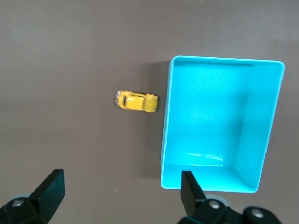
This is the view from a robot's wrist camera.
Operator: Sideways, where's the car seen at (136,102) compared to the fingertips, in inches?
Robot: 0.5in right
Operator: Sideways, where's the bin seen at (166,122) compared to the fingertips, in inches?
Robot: 3.2in right
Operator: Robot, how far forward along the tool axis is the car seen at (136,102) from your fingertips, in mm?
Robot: Around 352mm
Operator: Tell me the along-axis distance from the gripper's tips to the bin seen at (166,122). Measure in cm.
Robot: Around 30.9cm
